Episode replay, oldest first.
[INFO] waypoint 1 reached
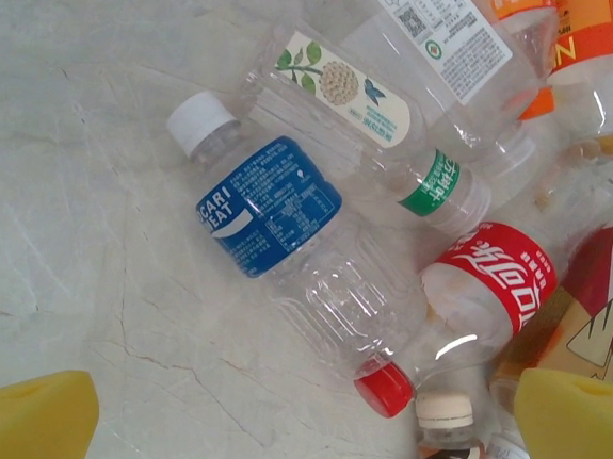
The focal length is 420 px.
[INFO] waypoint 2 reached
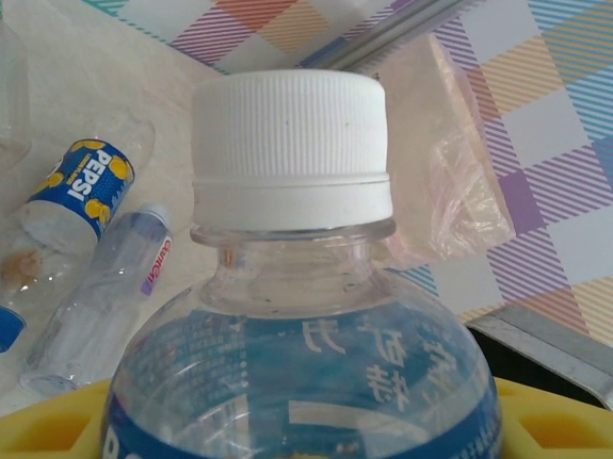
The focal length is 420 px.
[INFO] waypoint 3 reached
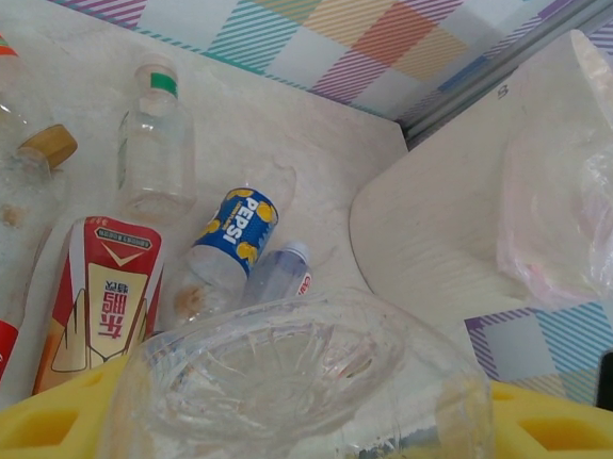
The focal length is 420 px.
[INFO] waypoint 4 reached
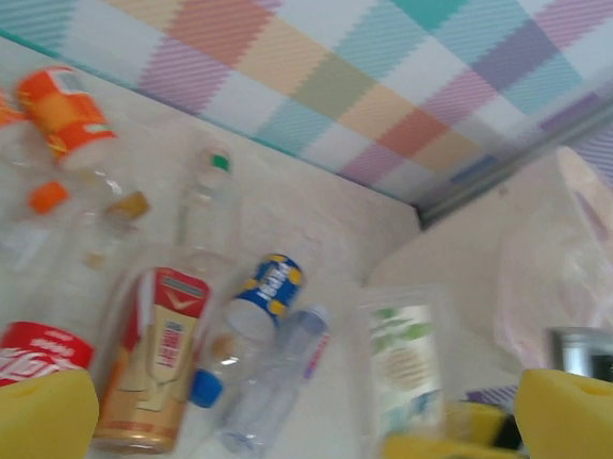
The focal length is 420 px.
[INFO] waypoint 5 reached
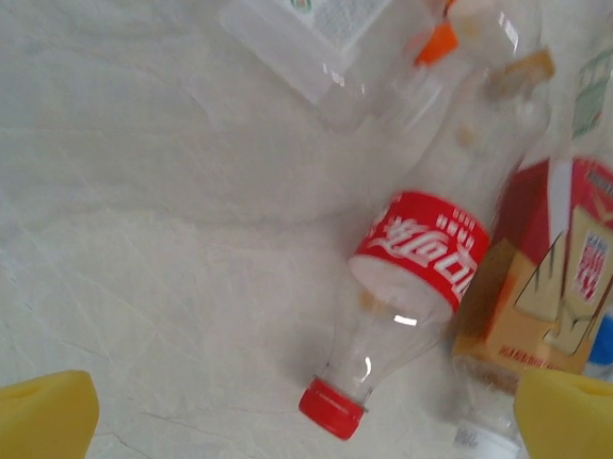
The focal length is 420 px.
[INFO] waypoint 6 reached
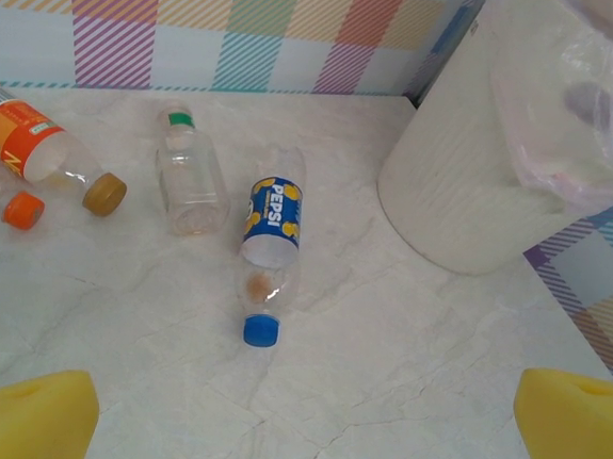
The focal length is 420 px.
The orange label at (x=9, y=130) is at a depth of 35.7 cm.
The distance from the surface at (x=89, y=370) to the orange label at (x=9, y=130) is 21.8 cm.
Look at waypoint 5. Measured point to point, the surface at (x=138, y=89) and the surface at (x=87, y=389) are 20.0 cm apart.
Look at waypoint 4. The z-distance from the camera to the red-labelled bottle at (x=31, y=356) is 26.5 cm.
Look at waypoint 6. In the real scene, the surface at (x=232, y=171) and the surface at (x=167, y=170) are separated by 10.5 cm, point to point.
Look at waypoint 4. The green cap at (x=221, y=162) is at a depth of 47.5 cm.
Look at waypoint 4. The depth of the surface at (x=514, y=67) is 57.9 cm.
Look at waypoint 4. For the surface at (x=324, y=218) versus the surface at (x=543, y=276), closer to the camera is the surface at (x=543, y=276).
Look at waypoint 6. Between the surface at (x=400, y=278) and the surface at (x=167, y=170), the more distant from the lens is the surface at (x=400, y=278).
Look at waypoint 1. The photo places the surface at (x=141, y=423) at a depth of 21.1 cm.
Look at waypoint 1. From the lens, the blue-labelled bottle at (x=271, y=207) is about 18.8 cm away.
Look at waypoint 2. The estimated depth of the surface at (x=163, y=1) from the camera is 51.5 cm.
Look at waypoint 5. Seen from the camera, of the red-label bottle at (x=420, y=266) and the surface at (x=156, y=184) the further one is the surface at (x=156, y=184).
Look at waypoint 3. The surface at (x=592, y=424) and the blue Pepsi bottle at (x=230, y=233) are 31.1 cm apart.
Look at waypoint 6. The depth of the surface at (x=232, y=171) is 50.6 cm.
